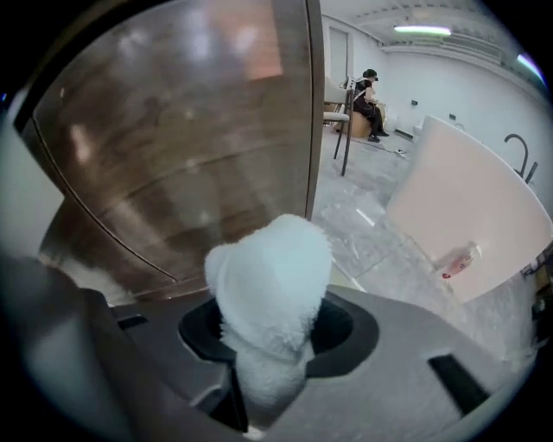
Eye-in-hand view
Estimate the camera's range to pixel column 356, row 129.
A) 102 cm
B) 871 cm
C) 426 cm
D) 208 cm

D) 208 cm

